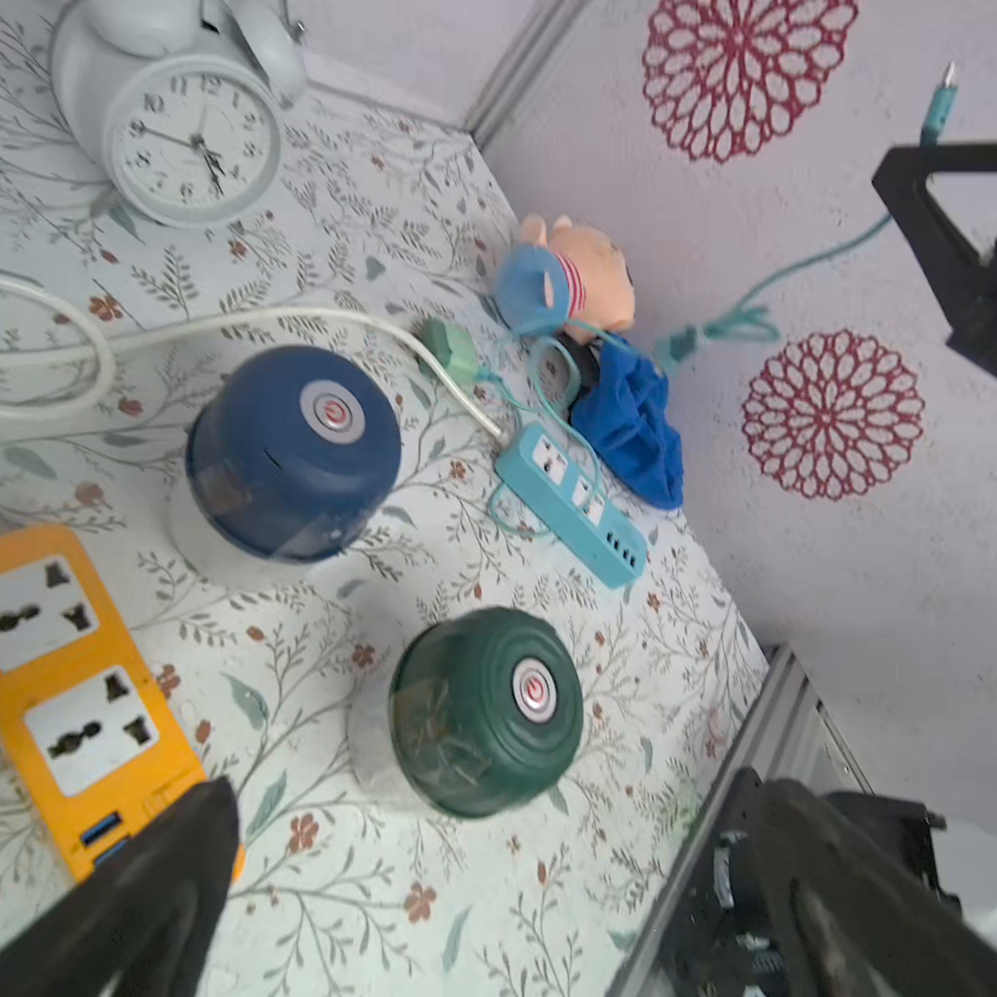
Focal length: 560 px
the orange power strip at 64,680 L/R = Left.
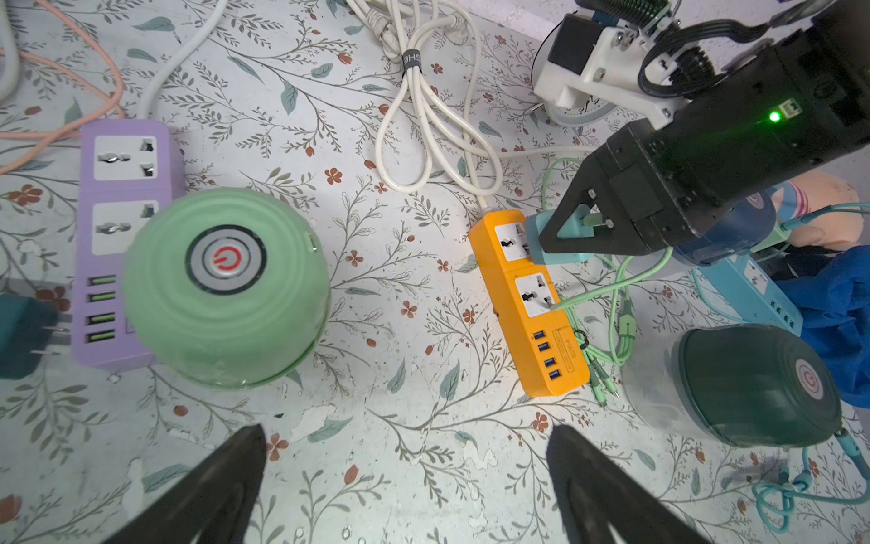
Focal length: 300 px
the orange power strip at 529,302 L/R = Right.
